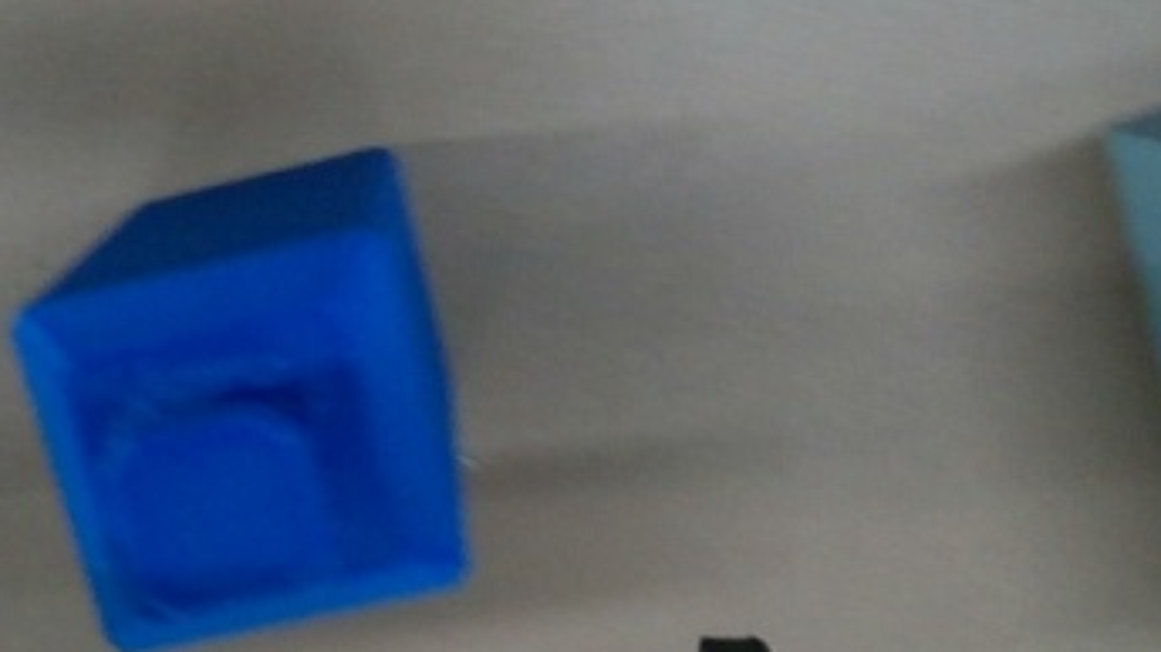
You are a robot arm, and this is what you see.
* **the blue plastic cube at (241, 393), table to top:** 2.7 inches
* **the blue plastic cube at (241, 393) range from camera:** 6.1 inches
